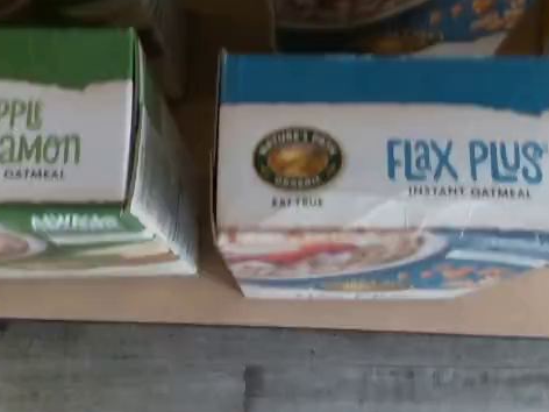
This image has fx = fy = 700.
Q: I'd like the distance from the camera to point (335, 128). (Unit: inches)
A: About 9.1 in.
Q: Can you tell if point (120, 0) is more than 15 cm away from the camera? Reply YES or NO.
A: YES
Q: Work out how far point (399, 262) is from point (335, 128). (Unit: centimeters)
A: Best guess: 7.8 cm.
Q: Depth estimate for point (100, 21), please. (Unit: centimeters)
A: 32.8 cm.
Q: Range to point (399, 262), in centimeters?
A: That's 28.4 cm.
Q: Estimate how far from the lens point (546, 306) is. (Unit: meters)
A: It's roughly 0.423 m from the lens.
